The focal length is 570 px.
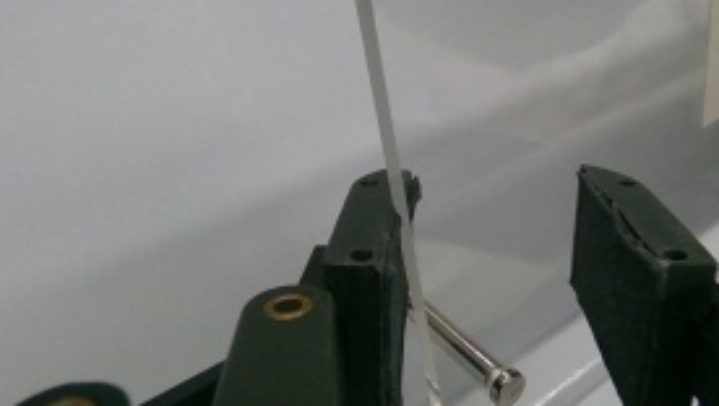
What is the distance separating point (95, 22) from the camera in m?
0.204

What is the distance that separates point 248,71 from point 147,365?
10.1 centimetres

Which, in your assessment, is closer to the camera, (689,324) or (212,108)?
(689,324)

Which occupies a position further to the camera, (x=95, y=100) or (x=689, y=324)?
(x=95, y=100)

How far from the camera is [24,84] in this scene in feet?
0.612

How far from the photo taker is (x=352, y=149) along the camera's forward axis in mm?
183

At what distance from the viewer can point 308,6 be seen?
8.65 inches

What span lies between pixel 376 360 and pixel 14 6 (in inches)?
7.58

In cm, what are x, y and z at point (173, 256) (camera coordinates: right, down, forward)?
(-4.9, 1.4, 15.8)

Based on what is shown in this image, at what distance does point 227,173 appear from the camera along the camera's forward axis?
17.4cm

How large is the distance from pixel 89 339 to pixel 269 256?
1.81 inches

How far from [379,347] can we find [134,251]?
100 mm

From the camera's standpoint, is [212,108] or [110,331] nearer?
[110,331]

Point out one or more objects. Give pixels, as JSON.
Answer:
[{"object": "metal standoff pin", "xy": [470, 352]}]

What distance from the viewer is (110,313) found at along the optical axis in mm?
148

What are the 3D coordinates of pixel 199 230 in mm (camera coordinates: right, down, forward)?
(-43, 7, 163)

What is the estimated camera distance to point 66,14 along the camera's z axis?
20.4 cm

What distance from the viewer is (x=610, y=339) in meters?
0.085
